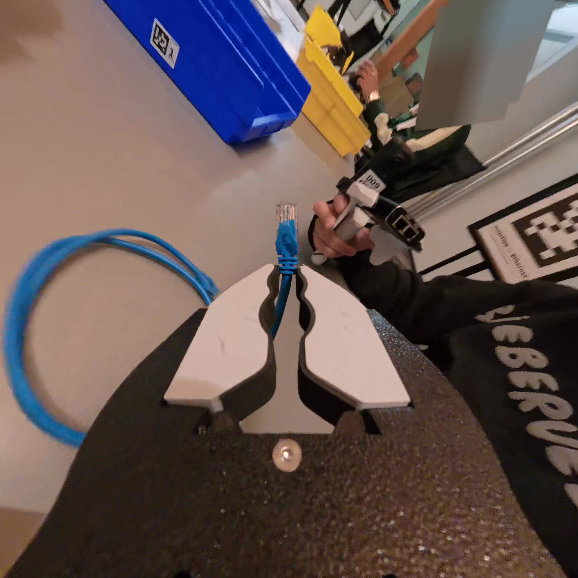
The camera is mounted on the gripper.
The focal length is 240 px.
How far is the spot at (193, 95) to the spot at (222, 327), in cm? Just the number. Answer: 41.1
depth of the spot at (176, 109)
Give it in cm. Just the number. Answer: 33.4
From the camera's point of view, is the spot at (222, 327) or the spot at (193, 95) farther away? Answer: spot at (193, 95)
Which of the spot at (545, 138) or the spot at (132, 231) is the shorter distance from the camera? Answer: spot at (132, 231)
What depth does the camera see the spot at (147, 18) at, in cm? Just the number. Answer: 31.1
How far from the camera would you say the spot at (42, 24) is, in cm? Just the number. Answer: 24.7
